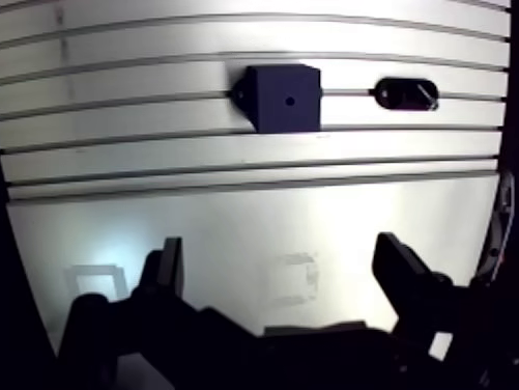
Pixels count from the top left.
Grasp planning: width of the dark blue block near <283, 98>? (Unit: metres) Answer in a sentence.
Side to side, the width of the dark blue block near <283, 98> is about 0.079 m.
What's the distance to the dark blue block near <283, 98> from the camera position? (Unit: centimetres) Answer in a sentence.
The camera is separated from the dark blue block near <283, 98> by 43.3 cm.
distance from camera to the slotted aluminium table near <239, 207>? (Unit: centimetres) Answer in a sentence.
From the viewpoint of this photo, the slotted aluminium table near <239, 207> is 55.1 cm away.
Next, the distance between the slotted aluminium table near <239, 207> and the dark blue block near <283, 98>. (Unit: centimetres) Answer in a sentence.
As the crow flies, the slotted aluminium table near <239, 207> to the dark blue block near <283, 98> is 17.7 cm.
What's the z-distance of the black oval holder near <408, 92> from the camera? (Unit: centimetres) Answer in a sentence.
The depth of the black oval holder near <408, 92> is 47.9 cm.
